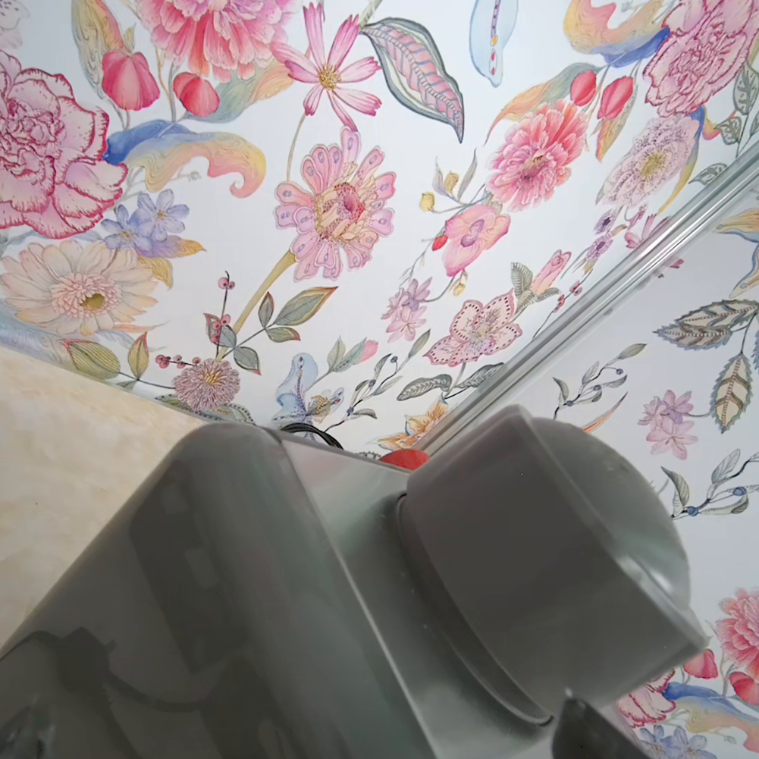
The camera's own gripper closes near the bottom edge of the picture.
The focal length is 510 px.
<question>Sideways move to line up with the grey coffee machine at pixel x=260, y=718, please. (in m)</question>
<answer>0.008 metres to the left</answer>
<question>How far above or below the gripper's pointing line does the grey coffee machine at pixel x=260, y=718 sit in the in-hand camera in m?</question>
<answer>0.010 metres up</answer>
